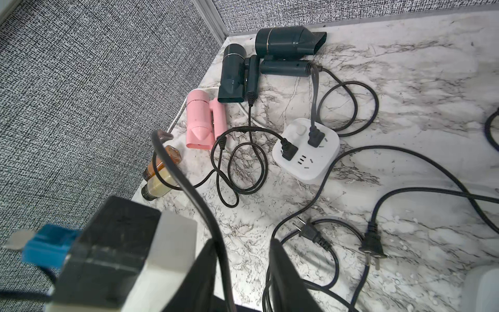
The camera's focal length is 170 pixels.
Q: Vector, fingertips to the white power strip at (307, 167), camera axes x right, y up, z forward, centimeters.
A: 11.0, 2.5, 20.5
